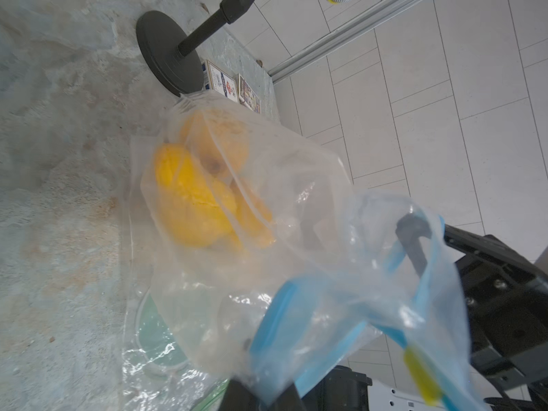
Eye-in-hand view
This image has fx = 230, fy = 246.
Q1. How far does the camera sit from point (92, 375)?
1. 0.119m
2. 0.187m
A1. 2

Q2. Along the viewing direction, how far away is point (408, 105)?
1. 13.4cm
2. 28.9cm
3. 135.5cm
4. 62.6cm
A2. 4

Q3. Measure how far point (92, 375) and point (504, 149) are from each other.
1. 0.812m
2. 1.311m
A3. 1

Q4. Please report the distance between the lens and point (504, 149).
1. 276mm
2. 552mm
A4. 2

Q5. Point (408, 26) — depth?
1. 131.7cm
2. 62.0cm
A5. 2

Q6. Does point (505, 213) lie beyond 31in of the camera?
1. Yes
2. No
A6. 2

